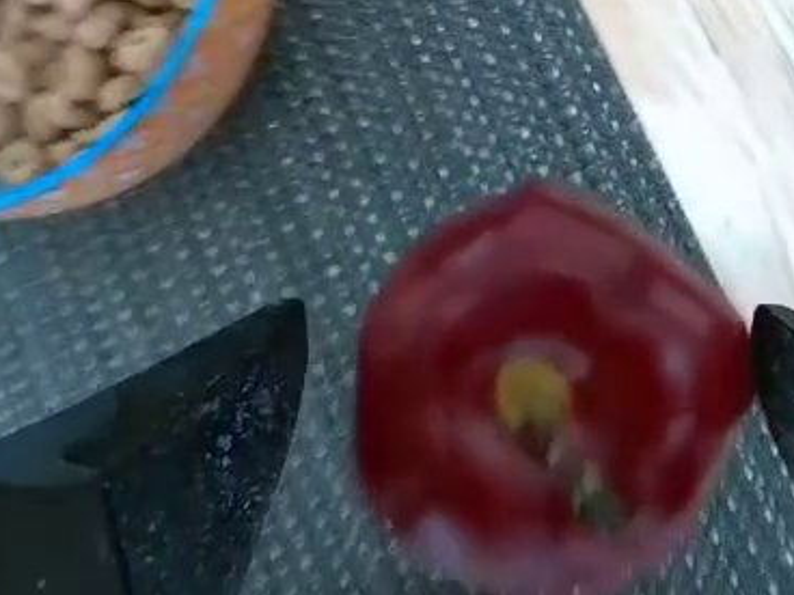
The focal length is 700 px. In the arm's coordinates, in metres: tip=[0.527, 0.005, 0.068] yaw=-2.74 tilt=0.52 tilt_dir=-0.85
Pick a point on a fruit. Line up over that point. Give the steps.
Fruit: pixel (546, 386)
Spot straight below the gripper: (533, 333)
Error right in the picture ≈ 0.003 m
Error up in the picture ≈ -0.007 m
Picture right, in the arm's axes = (cos(yaw), sin(yaw)) = (cos(-2.74), sin(-2.74)) = (-0.920, -0.391)
Picture up, in the arm's axes = (-sin(yaw), cos(yaw)) = (0.391, -0.920)
Move = error right × picture right + error up × picture up = 0.003 × (-0.920, -0.391) + (-0.007) × (0.391, -0.920) = (-0.005, 0.005) m
Goal = tip + move = (0.527, 0.005) + (-0.005, 0.005) = (0.522, 0.010) m
Distance to move = √((-0.005)² + 0.005²) = 0.007 m
Lined up already (within 0.02 m)? 0.007 < 0.02, so yes
